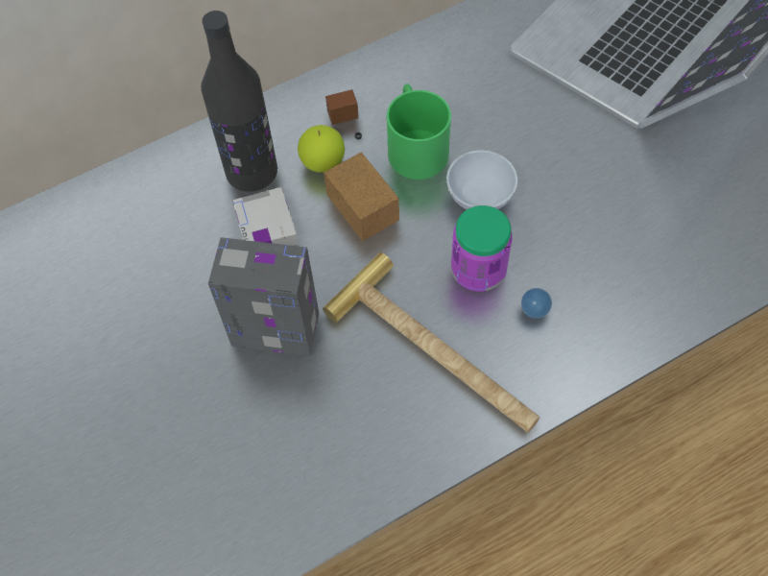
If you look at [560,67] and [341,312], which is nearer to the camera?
[341,312]

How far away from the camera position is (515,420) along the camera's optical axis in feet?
3.999

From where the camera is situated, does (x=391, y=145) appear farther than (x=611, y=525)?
No

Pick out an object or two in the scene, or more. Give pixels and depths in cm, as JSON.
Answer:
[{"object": "bottle", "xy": [236, 110], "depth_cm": 125.4}, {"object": "jar", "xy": [481, 248], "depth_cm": 123.4}]

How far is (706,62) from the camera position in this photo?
4.666ft

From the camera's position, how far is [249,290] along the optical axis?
114.5cm

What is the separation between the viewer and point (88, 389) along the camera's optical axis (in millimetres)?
1270

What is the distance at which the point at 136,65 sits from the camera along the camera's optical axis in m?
1.612

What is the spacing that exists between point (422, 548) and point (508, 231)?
1.049 metres

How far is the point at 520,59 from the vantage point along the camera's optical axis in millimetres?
1509

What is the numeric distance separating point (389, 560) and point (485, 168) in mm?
1010

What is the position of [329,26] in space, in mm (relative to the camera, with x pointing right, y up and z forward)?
(-97, 468, 1777)

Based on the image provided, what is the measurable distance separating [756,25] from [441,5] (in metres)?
0.681

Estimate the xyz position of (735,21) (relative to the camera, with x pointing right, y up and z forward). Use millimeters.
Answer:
(527, 399, 1488)

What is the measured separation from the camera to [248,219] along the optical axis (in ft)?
4.444

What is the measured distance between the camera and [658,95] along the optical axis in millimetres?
1460

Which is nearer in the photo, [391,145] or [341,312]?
[341,312]

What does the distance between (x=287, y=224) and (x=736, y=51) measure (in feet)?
2.141
